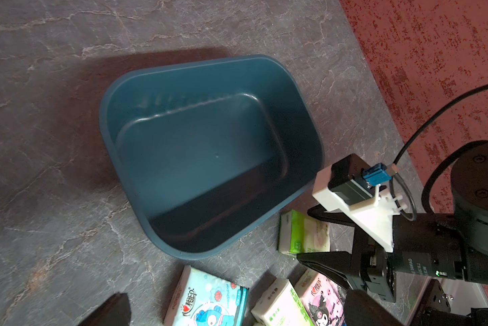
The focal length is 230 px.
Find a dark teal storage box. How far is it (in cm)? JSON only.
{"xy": [196, 88], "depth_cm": 26.8}
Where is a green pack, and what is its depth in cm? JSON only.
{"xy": [299, 232], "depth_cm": 29.8}
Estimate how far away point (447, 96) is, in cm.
53.6
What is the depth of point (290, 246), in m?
0.288
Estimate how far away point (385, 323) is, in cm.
7.3
